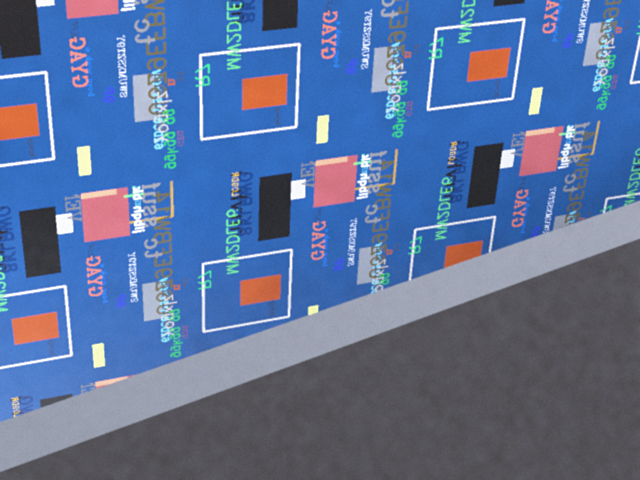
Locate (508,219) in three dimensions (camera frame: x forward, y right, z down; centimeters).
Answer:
(69.6, 10.5, -1.1)

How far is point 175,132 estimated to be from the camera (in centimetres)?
59.4

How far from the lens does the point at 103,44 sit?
557mm

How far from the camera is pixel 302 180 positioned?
635 millimetres

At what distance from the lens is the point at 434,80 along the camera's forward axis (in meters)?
0.63

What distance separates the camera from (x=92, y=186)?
0.60m

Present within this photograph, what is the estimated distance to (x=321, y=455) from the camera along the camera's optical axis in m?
0.44

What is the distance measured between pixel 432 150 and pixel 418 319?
0.24 meters

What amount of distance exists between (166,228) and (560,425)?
0.733 feet

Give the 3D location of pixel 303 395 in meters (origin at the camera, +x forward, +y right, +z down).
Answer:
(0.415, -0.005, 0.052)

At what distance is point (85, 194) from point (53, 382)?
0.12 metres

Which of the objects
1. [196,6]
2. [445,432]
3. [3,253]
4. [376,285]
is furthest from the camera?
[376,285]

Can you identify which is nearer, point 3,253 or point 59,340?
point 3,253

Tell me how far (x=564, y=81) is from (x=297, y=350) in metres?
0.30

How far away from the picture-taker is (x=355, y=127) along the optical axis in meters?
0.63

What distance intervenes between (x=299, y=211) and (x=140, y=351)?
4.48 inches

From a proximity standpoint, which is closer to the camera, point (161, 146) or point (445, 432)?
point (445, 432)

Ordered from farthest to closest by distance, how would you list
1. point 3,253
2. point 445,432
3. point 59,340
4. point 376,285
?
1. point 376,285
2. point 59,340
3. point 3,253
4. point 445,432

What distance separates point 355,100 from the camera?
61.8cm

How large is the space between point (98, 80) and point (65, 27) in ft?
0.10

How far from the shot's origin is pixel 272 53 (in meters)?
0.59

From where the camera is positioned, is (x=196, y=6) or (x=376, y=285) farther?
(x=376, y=285)

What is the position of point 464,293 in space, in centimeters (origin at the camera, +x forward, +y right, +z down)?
(44.0, 5.1, 1.9)
